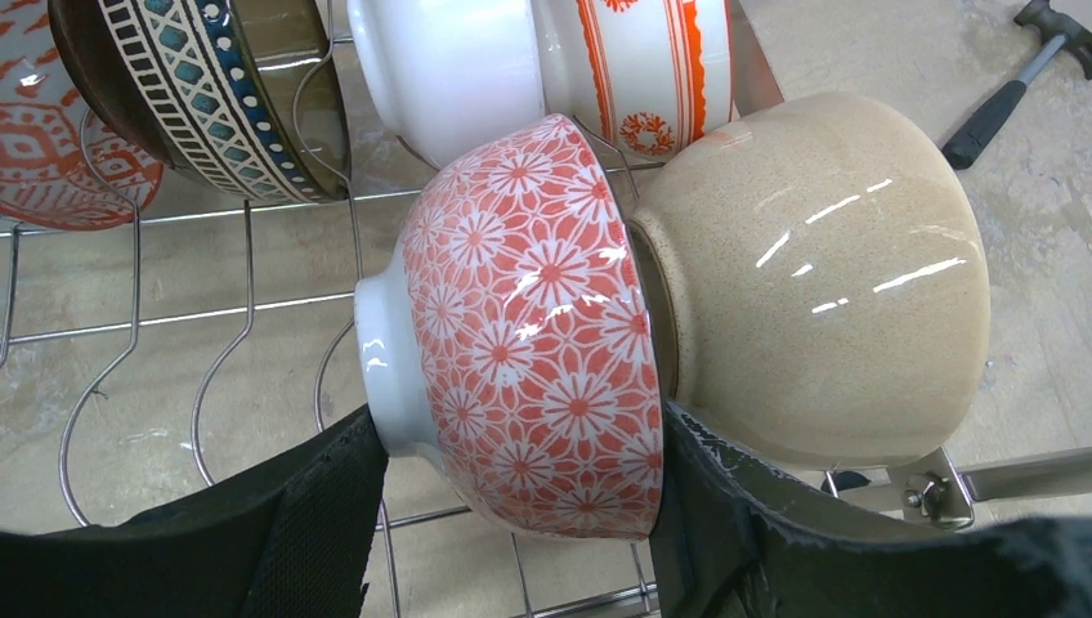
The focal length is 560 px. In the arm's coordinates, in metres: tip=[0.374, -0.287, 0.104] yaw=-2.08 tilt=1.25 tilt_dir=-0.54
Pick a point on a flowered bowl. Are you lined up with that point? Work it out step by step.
Flowered bowl: pixel (541, 321)
Spot straight below the gripper: (525, 407)
Gap right in the picture ≈ 0.000 m
Gap up in the picture ≈ 0.002 m
Picture right, in the arm's axes = (cos(yaw), sin(yaw)) = (cos(-2.08), sin(-2.08)) = (-0.487, -0.873)
Picture up, in the arm's axes = (-sin(yaw), cos(yaw)) = (0.873, -0.487)
Move = gap right × picture right + gap up × picture up = 0.000 × (-0.487, -0.873) + 0.002 × (0.873, -0.487) = (0.002, -0.001) m
Goal = tip + move = (0.374, -0.287) + (0.002, -0.001) = (0.376, -0.288) m
Distance to move = √(0.002² + (-0.001)²) = 0.002 m
Lined up (within 0.02 m)? 0.002 < 0.02, so yes
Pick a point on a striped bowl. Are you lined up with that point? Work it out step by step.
Striped bowl: pixel (652, 59)
Spot straight below the gripper: (525, 407)
Gap right in the picture ≈ 0.036 m
Gap up in the picture ≈ 0.108 m
Picture right, in the arm's axes = (cos(yaw), sin(yaw)) = (cos(-2.08), sin(-2.08)) = (-0.487, -0.873)
Picture up, in the arm's axes = (-sin(yaw), cos(yaw)) = (0.873, -0.487)
Move = gap right × picture right + gap up × picture up = 0.036 × (-0.487, -0.873) + 0.108 × (0.873, -0.487) = (0.077, -0.084) m
Goal = tip + move = (0.374, -0.287) + (0.077, -0.084) = (0.451, -0.371) m
Distance to move = √(0.077² + (-0.084)²) = 0.114 m
Lined up (within 0.02 m)? 0.114 ≥ 0.02, so no
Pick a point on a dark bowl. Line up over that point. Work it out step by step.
Dark bowl: pixel (192, 76)
Spot straight below the gripper: (525, 407)
Gap right in the picture ≈ -0.090 m
Gap up in the picture ≈ 0.076 m
Picture right, in the arm's axes = (cos(yaw), sin(yaw)) = (cos(-2.08), sin(-2.08)) = (-0.487, -0.873)
Picture up, in the arm's axes = (-sin(yaw), cos(yaw)) = (0.873, -0.487)
Move = gap right × picture right + gap up × picture up = -0.090 × (-0.487, -0.873) + 0.076 × (0.873, -0.487) = (0.110, 0.042) m
Goal = tip + move = (0.374, -0.287) + (0.110, 0.042) = (0.484, -0.245) m
Distance to move = √(0.110² + 0.042²) = 0.118 m
Lined up to begin with (within 0.02 m)? 0.118 ≥ 0.02, so no
